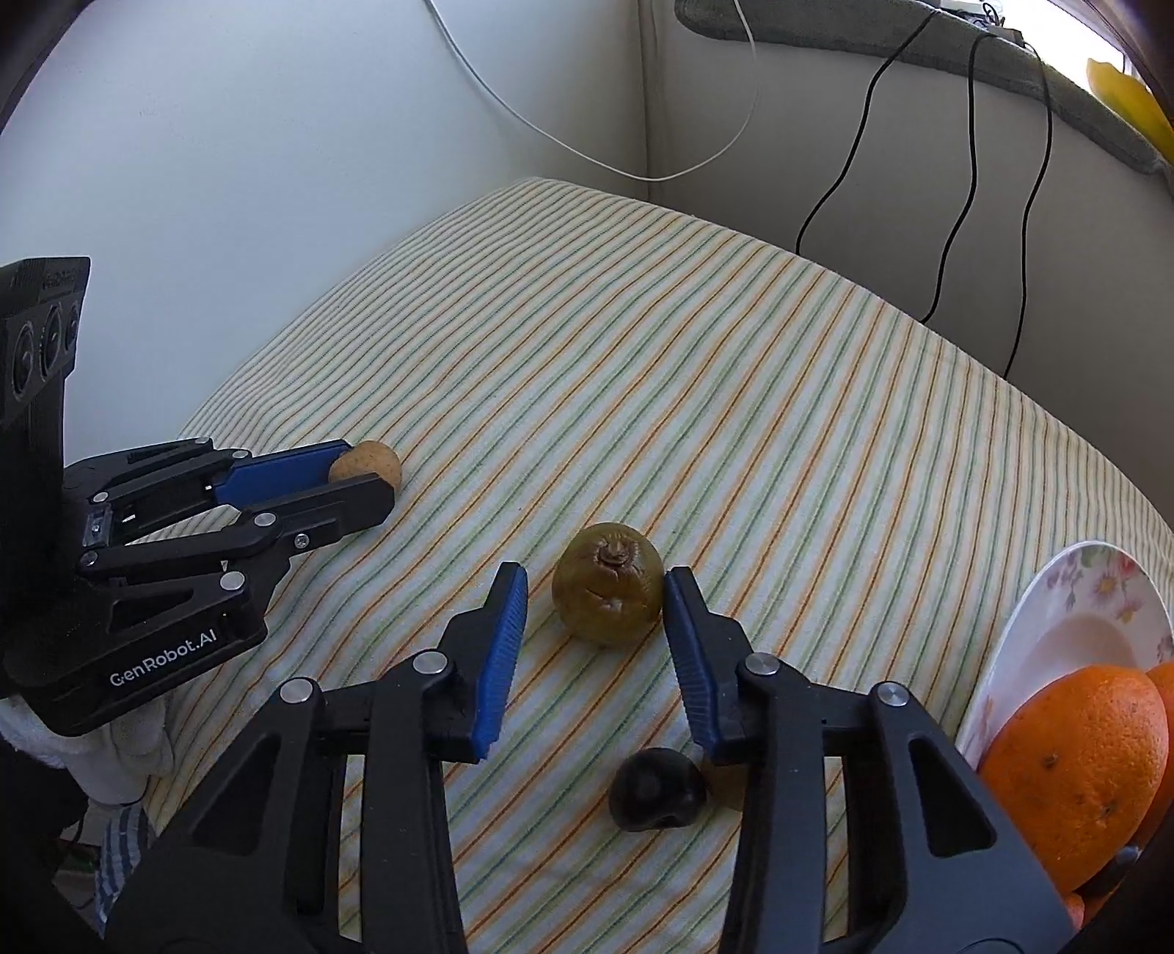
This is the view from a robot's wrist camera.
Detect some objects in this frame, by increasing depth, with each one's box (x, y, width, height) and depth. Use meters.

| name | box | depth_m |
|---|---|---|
| brown round fruit | [700, 757, 48, 55] | 0.085 |
| black round fruit | [609, 748, 98, 84] | 0.085 |
| brown round fruit | [552, 523, 112, 124] | 0.112 |

